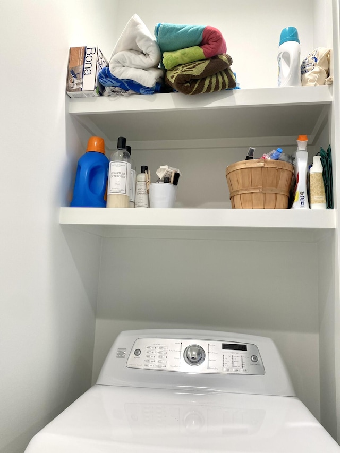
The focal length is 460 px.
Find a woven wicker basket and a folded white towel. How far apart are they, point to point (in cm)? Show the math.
Woven wicker basket: at (259, 184), depth ≈ 164.8 cm
Folded white towel: at (136, 54), depth ≈ 171.2 cm
Gap in the image plane ≈ 65.4 cm
Depth gap = 171.2 − 164.8 = 6.4 cm
Distance = √(gap in the image plane² + depth gap²) = √(65.4² + 6.4²) = 65.7 cm
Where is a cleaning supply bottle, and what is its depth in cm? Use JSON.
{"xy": [300, 174], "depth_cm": 167.8}
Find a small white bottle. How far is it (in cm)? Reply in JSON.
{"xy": [119, 177], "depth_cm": 175.0}
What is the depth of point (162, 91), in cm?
182.4
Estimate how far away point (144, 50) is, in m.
1.696
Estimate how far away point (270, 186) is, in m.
1.645
